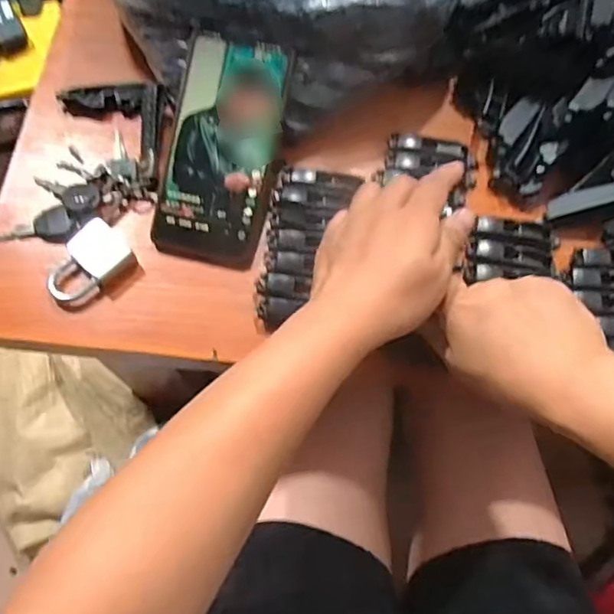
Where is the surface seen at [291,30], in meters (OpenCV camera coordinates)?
(-0.012, -0.204, 0.416)

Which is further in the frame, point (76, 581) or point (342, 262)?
point (342, 262)

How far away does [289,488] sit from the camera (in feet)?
1.589

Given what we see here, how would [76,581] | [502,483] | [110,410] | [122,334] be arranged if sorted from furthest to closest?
1. [110,410]
2. [502,483]
3. [122,334]
4. [76,581]

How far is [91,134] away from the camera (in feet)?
1.543

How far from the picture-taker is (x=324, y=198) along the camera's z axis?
437 millimetres

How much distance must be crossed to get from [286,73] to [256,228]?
0.117 metres

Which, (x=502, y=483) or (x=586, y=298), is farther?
(x=502, y=483)

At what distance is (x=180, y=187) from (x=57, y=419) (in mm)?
582

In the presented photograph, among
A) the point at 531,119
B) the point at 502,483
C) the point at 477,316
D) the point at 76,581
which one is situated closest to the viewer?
the point at 76,581

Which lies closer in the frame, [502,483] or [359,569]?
[359,569]

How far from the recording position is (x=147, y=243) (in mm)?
433

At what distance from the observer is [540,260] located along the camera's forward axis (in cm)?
43.4

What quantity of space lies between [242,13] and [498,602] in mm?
490

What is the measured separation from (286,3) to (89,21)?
21.8 centimetres

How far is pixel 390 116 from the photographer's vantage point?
0.503 metres

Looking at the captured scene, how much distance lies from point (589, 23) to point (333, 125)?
21.0cm

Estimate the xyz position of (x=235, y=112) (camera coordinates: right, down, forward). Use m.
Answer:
(-0.054, -0.146, 0.424)

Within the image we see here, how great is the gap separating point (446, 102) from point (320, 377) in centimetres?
32.0

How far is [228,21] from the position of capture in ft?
1.378

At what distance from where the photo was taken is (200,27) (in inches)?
16.69

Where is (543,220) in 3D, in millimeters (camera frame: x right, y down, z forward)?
(188, -69, 449)

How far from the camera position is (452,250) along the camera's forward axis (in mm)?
341
